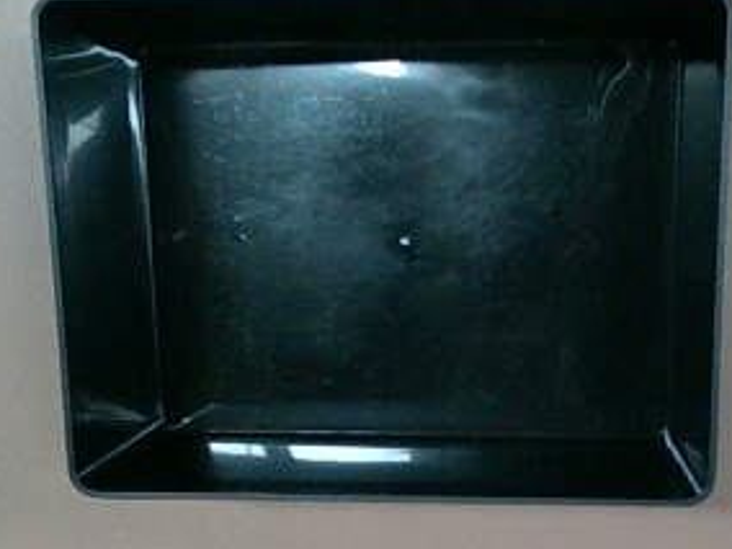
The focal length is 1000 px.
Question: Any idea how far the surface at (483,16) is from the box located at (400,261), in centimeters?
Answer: about 14.6 centimeters

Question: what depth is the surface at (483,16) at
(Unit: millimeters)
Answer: about 503 millimeters

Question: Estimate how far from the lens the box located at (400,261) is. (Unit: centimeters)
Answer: about 57.9 centimeters

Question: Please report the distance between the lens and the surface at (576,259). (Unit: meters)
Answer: about 0.560 meters

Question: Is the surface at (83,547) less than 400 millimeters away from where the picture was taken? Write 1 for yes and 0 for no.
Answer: 0

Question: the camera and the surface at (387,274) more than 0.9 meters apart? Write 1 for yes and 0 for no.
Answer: 0

